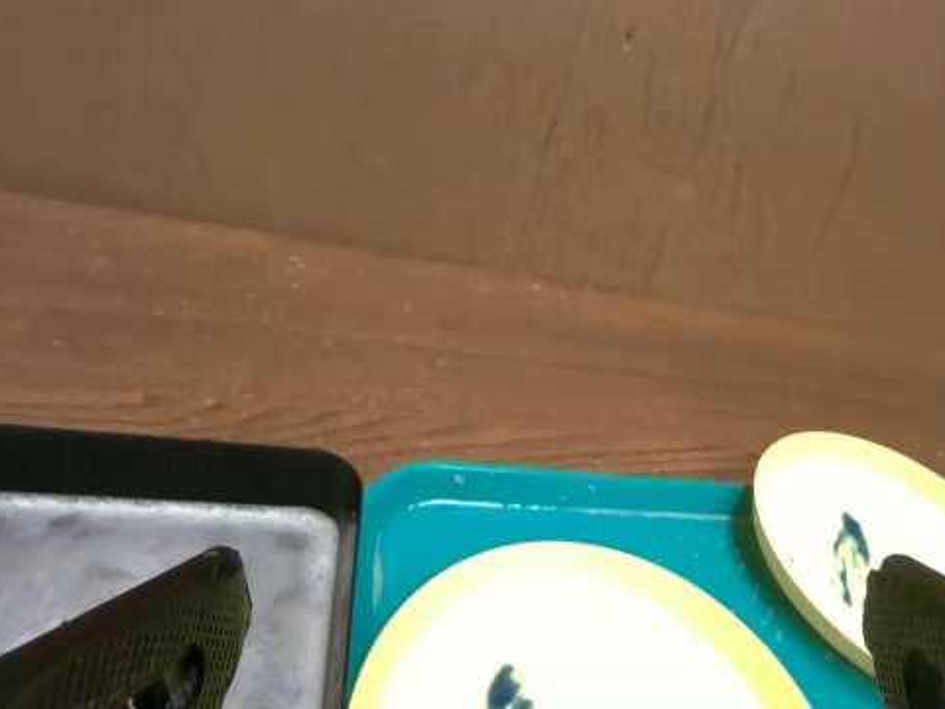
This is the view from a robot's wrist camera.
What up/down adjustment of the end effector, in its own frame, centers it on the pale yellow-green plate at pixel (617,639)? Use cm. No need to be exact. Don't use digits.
down: seventeen centimetres
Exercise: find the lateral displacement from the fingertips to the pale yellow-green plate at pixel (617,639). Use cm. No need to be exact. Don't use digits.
right: three centimetres
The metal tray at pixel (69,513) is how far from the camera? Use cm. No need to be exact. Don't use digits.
twenty-seven centimetres
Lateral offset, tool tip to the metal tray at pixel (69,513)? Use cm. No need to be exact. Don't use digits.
left: twenty-one centimetres
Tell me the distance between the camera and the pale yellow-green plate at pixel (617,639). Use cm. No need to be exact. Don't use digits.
twenty-nine centimetres
